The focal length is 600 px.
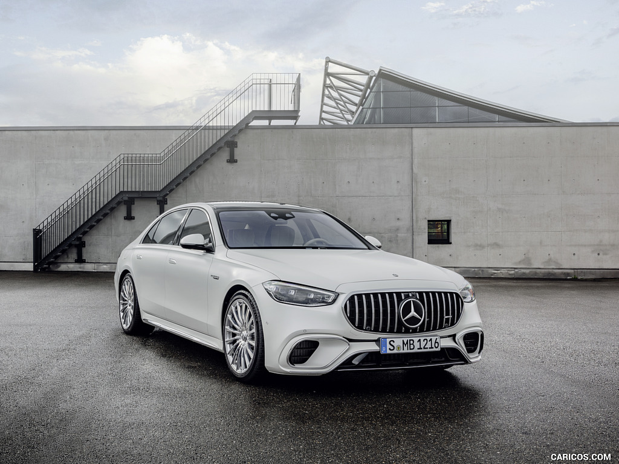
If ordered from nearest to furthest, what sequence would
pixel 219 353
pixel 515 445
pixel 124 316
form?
pixel 515 445
pixel 219 353
pixel 124 316

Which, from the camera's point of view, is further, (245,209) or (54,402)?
(245,209)

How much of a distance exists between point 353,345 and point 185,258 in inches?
93.8

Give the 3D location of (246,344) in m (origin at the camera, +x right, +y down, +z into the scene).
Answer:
(-0.51, 0.92, 4.93)

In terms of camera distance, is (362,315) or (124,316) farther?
(124,316)

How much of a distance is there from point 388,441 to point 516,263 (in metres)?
18.1

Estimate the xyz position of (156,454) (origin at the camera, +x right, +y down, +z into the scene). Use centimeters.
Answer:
(-85, 124, 335)

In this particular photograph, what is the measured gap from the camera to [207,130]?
20984 millimetres

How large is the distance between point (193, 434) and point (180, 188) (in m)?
17.9

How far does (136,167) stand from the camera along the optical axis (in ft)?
68.8

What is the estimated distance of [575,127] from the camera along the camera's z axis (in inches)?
811

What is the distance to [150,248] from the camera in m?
7.09

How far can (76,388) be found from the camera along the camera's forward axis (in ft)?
15.9

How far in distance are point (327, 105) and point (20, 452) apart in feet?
112

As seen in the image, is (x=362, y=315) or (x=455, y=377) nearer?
(x=362, y=315)

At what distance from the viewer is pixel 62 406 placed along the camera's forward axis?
4.32 m

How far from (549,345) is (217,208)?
4057mm

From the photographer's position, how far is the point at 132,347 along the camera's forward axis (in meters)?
6.64

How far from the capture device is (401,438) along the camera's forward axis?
3658 millimetres

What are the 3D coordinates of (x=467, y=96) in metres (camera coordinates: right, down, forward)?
(7.13, -6.10, 27.23)

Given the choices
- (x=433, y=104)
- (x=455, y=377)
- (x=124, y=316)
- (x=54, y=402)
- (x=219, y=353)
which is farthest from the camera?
(x=433, y=104)

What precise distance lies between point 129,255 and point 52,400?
329cm

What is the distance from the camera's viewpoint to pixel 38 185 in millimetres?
21141
